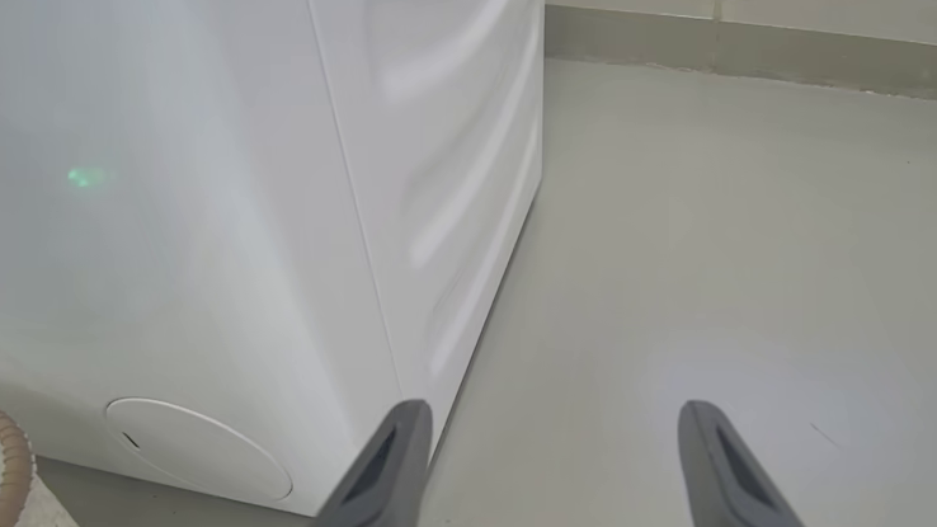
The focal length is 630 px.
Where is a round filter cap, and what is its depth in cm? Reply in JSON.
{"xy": [198, 447], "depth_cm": 33.9}
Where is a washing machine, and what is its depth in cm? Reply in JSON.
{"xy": [103, 116], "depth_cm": 18.4}
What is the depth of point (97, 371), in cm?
30.2
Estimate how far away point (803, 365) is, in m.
0.50
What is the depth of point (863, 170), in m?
0.71
